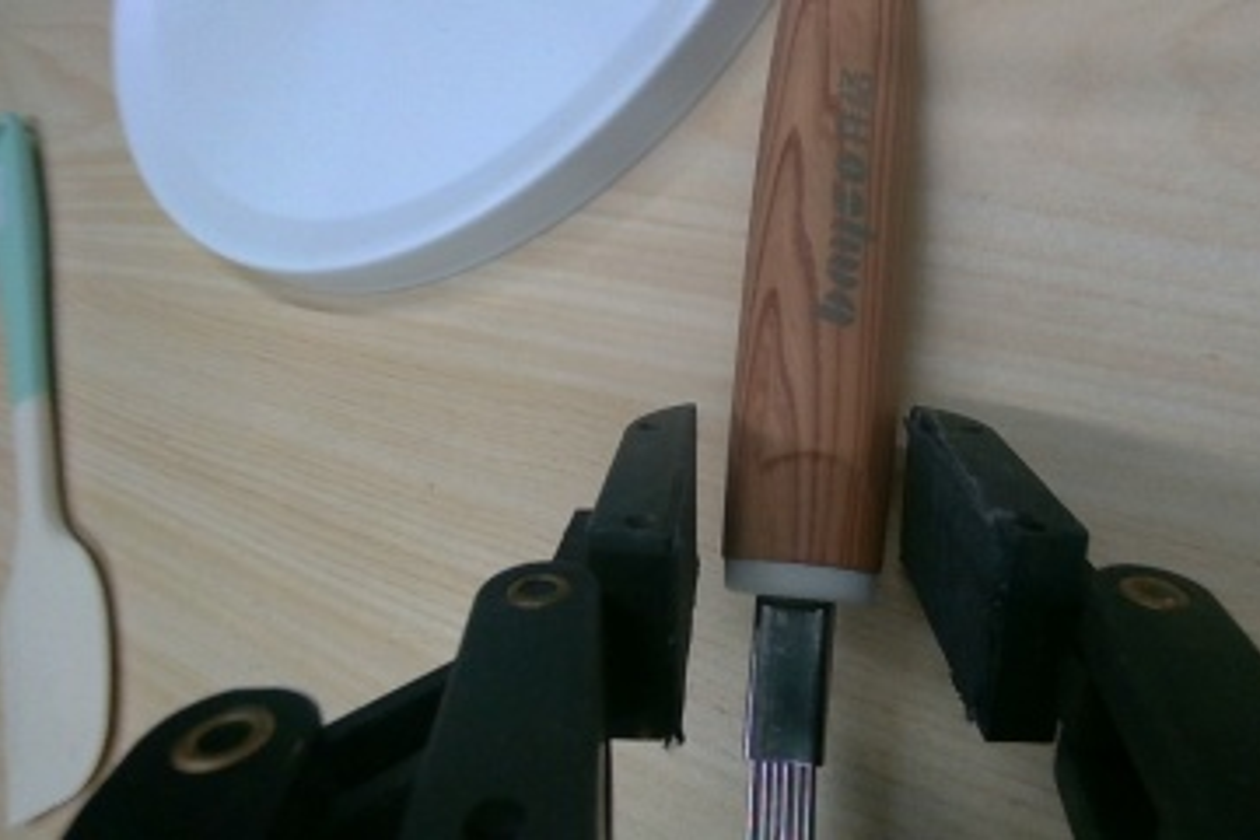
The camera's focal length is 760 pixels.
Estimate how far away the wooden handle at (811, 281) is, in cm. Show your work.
True size ≈ 1.7 cm
Edges: (746, 276), (896, 288)
Apparent size = √((896 - 746)² + (288 - 276)²) = 150 px
Depth = focal length × true size / apparent size = 760 × 1.7 / 150 = 8.6 cm
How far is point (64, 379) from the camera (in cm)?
21.1
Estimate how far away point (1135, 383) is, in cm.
10.4
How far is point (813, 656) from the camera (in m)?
0.083
